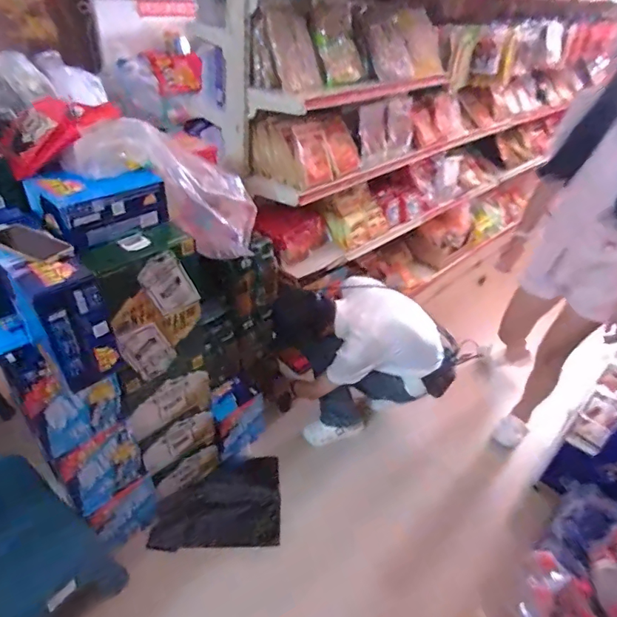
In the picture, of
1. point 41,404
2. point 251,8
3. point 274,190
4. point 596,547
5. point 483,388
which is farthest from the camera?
point 483,388

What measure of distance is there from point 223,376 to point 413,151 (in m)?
1.32

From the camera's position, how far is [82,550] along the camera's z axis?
124.6cm

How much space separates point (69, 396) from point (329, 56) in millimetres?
1474

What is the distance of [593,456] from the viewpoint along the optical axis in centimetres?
157.8

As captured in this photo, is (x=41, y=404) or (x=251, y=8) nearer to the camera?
(x=41, y=404)

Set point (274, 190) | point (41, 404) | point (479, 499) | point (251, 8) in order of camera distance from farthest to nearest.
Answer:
point (479, 499) > point (274, 190) > point (251, 8) > point (41, 404)

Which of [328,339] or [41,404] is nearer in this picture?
[41,404]

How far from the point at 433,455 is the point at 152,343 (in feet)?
4.87

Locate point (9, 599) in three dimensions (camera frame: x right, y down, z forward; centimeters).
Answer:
(-77.3, 75.2, 114.8)

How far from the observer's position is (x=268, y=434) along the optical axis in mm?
1929

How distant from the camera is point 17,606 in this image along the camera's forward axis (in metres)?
1.14

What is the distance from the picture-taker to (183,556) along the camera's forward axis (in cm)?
149.4

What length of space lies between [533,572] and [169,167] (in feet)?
4.92

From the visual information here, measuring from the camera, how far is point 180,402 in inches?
55.43

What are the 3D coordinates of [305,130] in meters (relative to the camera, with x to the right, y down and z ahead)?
(-0.009, -0.646, 1.615)

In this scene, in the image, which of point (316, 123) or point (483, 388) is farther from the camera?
point (483, 388)

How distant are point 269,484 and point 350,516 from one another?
0.50 m

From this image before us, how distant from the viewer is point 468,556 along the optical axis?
176.6 centimetres

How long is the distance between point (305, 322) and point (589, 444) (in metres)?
1.12

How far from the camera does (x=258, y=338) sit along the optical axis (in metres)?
1.77

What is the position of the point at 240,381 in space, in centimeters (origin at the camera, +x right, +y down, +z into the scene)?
(-27.4, 29.2, 178.3)

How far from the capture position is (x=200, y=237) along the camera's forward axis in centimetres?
140.3
